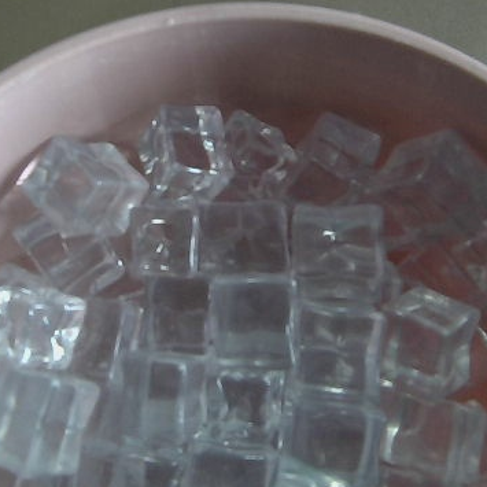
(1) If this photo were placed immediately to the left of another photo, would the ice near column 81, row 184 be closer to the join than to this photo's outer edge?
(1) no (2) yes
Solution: 1
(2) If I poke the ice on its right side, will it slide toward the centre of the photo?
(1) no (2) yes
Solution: 1
